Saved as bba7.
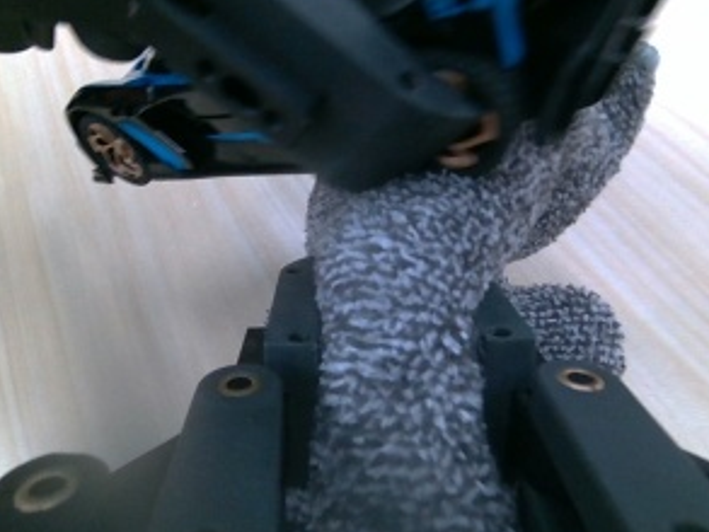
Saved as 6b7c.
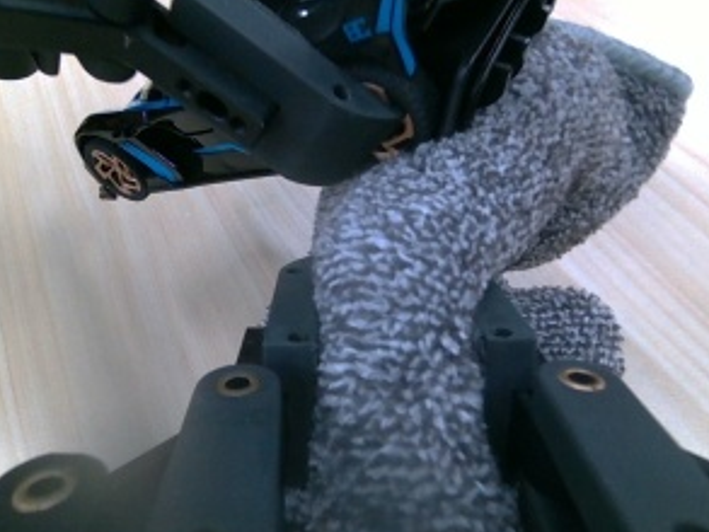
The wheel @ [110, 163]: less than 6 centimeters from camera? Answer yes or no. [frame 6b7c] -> No.
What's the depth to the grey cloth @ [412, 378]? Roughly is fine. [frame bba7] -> 7 centimeters.
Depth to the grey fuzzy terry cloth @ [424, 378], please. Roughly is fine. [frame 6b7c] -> 7 centimeters.
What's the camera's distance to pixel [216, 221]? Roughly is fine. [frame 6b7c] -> 23 centimeters.
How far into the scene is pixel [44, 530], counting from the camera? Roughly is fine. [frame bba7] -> 5 centimeters.
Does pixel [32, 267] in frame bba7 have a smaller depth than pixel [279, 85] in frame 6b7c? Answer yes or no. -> No.
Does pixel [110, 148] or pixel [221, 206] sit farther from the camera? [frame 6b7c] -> Pixel [221, 206].
